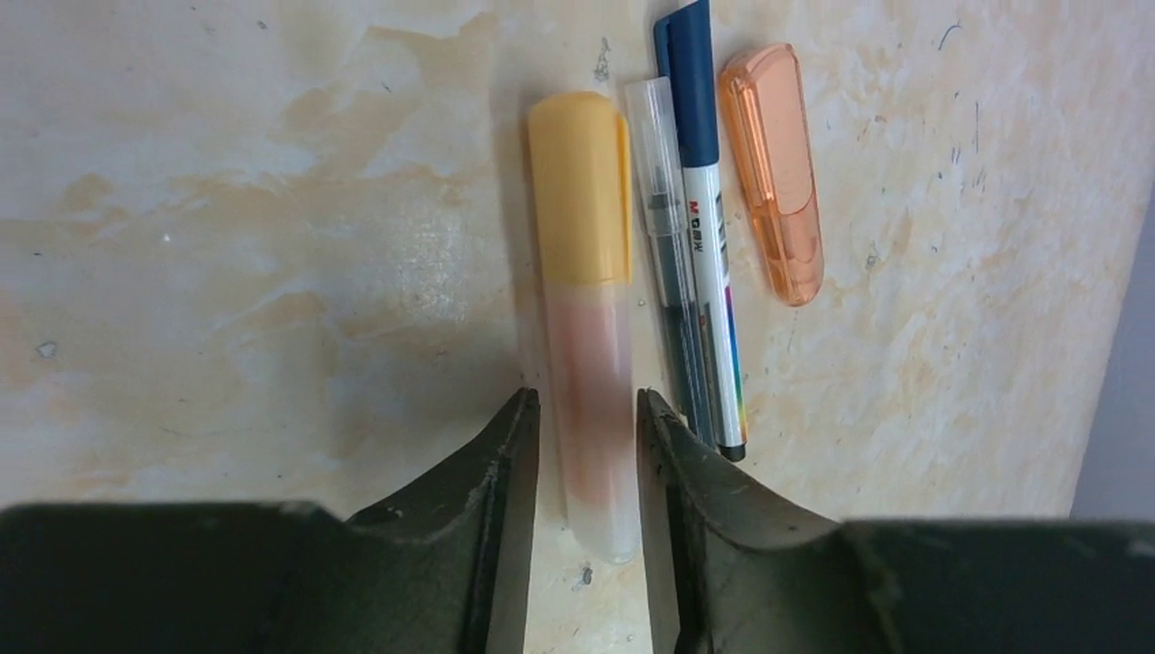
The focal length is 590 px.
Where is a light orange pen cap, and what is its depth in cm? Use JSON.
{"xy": [759, 82], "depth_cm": 16.3}
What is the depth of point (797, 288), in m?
0.199
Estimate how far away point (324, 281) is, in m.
0.119
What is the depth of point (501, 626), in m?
0.089
